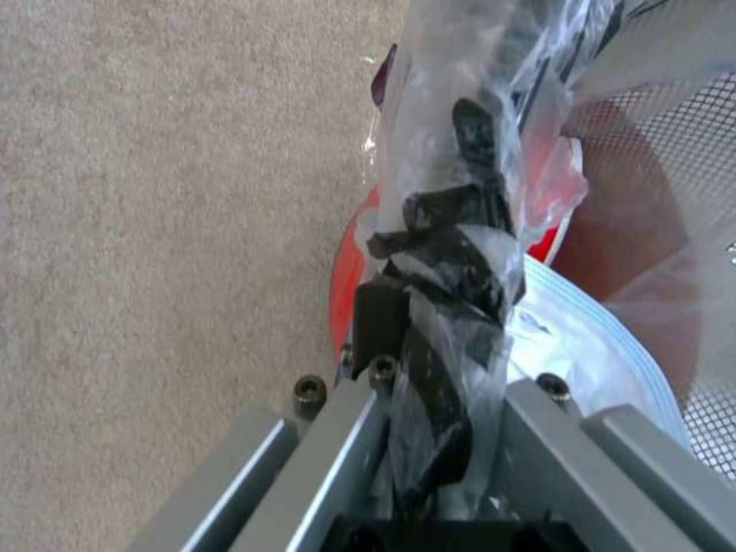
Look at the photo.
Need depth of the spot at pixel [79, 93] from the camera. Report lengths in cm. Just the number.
34.1
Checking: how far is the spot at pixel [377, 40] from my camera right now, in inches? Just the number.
17.1
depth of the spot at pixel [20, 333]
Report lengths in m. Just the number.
0.304
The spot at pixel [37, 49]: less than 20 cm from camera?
No
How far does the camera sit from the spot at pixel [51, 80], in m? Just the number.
0.336
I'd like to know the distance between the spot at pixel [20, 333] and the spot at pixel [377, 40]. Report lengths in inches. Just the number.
15.8
